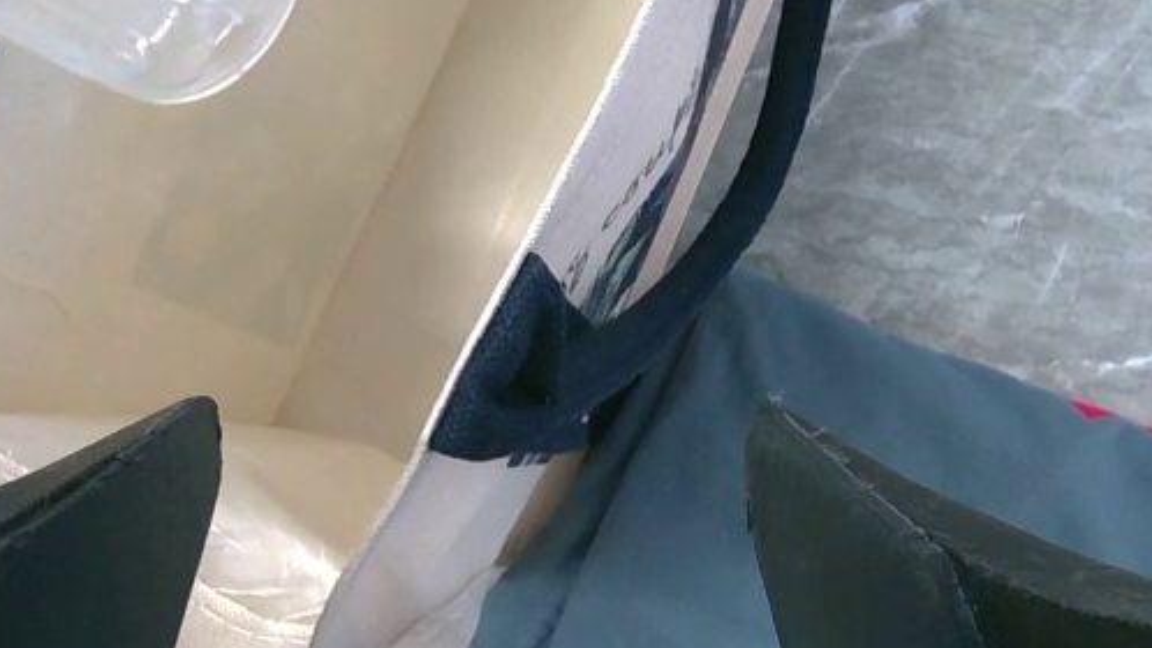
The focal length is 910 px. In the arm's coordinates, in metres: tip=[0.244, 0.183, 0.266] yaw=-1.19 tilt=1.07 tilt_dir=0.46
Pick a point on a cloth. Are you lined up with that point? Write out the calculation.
Cloth: pixel (625, 639)
Going straight down, the gripper lands at: (481, 425)
Gap right in the picture ~ 0.014 m
Gap up in the picture ~ -0.066 m
Picture right, in the arm's axes = (cos(yaw), sin(yaw)) = (cos(-1.19), sin(-1.19)) = (0.372, -0.928)
Picture up, in the arm's axes = (-sin(yaw), cos(yaw)) = (0.928, 0.372)
Move = gap right * picture right + gap up * picture up = 0.014 * (0.372, -0.928) + (-0.066) * (0.928, 0.372) = (-0.056, -0.038) m
Goal = tip + move = (0.244, 0.183) + (-0.056, -0.038) = (0.188, 0.145) m
Length of the move = sqrt((-0.056)**2 + (-0.038)**2) = 0.068 m
Lined up (within 0.02 m)? 0.068 >= 0.02, so no
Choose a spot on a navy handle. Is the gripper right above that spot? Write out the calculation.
Navy handle: pixel (544, 366)
Going straight down, the gripper lands at: (481, 425)
Gap right in the picture ~ 0.010 m
Gap up in the picture ~ 0.011 m
Picture right, in the arm's axes = (cos(yaw), sin(yaw)) = (cos(-1.19), sin(-1.19)) = (0.372, -0.928)
Picture up, in the arm's axes = (-sin(yaw), cos(yaw)) = (0.928, 0.372)
Move = gap right * picture right + gap up * picture up = 0.010 * (0.372, -0.928) + 0.011 * (0.928, 0.372) = (0.014, -0.005) m
Goal = tip + move = (0.244, 0.183) + (0.014, -0.005) = (0.258, 0.178) m
Length of the move = sqrt(0.014**2 + (-0.005)**2) = 0.015 m
Lined up (within 0.02 m)? 0.015 < 0.02, so yes
